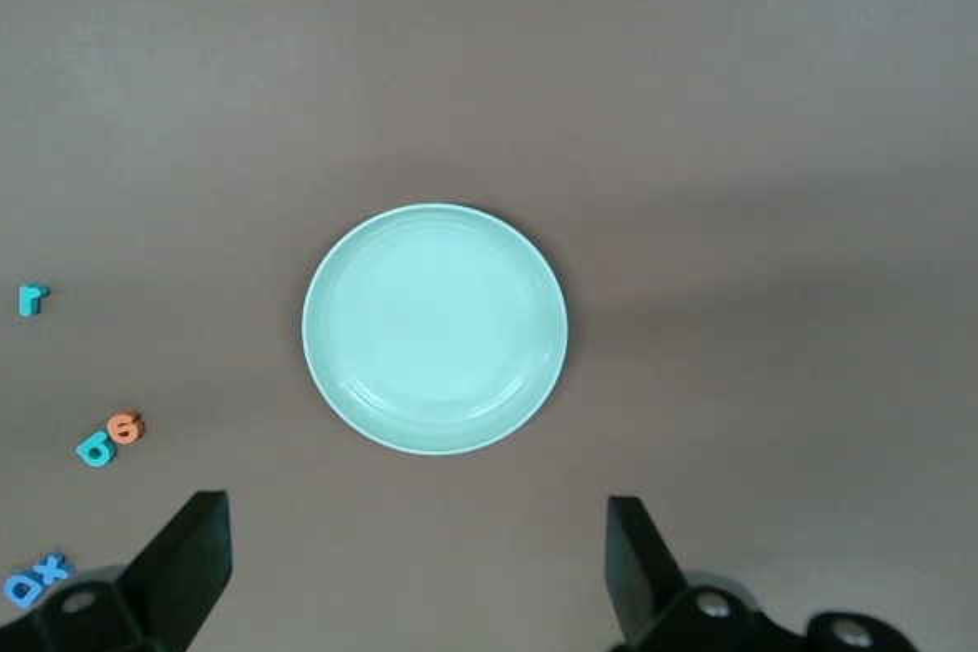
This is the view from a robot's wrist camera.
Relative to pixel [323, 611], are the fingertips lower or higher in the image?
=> Higher
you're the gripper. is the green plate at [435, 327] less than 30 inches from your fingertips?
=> Yes
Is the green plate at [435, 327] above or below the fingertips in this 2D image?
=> Above
